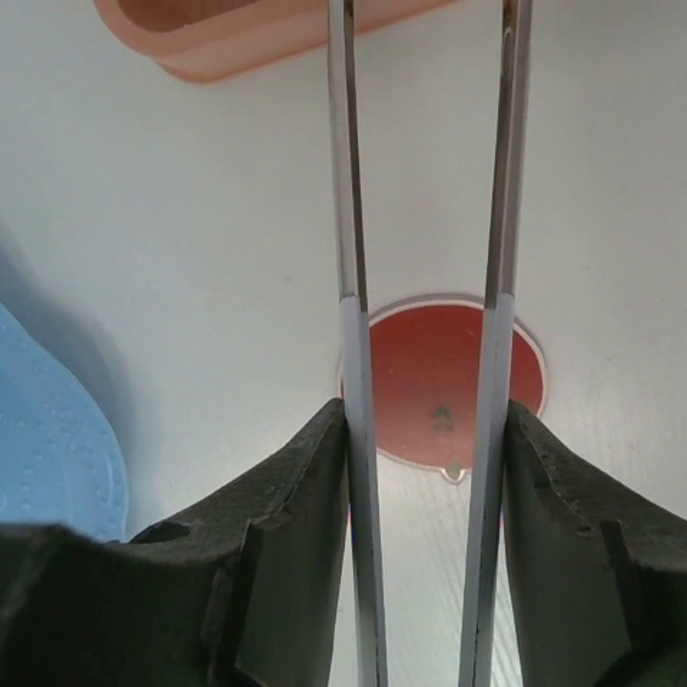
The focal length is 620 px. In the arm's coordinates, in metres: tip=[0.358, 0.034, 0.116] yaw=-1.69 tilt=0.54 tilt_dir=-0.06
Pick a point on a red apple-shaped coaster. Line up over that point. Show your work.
Red apple-shaped coaster: pixel (422, 335)
Spot straight below the gripper: (439, 293)
Gap right in the image: about -0.006 m
Gap up in the image: about -0.018 m
Image right, in the arm's axes = (cos(yaw), sin(yaw)) = (cos(-1.69), sin(-1.69)) = (-0.119, -0.993)
Image up, in the arm's axes = (-sin(yaw), cos(yaw)) = (0.993, -0.119)
Move = gap right * image right + gap up * image up = -0.006 * (-0.119, -0.993) + (-0.018) * (0.993, -0.119) = (-0.017, 0.008) m
New position = tip + move = (0.358, 0.034) + (-0.017, 0.008) = (0.341, 0.042) m
Distance to move = sqrt((-0.017)^2 + 0.008^2) = 0.019 m
Lined up before the move (within 0.02 m)? 0.019 < 0.02, so yes
